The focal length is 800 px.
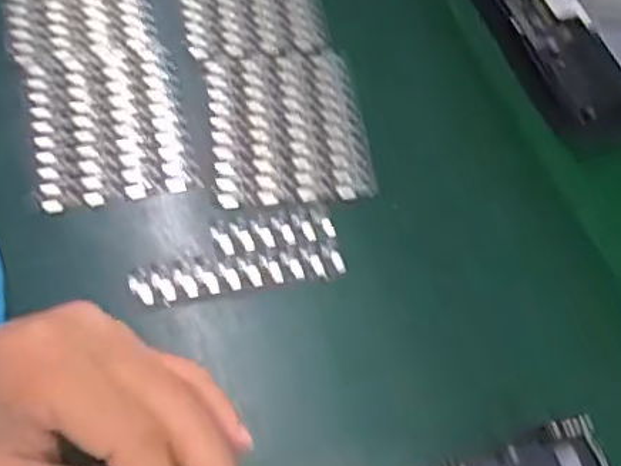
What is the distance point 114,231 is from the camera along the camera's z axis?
395 mm

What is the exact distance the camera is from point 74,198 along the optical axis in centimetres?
40.6

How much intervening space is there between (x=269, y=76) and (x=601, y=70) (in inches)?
7.39

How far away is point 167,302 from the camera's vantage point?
1.222ft

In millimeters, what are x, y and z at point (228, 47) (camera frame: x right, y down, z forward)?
(-47, -106, 467)

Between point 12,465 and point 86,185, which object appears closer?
point 12,465

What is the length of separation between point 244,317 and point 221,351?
1.9cm

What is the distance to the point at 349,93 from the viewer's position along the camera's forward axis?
45.0cm

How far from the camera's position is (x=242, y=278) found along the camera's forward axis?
0.380 meters

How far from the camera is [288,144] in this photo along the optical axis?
42.8 centimetres

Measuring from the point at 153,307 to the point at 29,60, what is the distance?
0.567 feet

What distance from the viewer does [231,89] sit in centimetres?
44.9

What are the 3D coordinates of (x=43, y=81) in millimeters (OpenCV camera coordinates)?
(-146, -83, 449)

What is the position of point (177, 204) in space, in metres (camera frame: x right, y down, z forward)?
(-0.067, -0.014, 0.407)

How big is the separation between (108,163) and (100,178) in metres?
0.010

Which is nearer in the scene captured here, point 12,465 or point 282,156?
point 12,465

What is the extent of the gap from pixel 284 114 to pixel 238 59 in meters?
0.050

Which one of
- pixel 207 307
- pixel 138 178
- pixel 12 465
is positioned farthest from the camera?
pixel 138 178

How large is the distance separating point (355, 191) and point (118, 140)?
0.126 m

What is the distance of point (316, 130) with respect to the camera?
434mm

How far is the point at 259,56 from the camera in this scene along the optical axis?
0.462 m

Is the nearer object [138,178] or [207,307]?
[207,307]

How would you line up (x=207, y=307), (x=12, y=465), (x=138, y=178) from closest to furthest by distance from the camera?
(x=12, y=465)
(x=207, y=307)
(x=138, y=178)
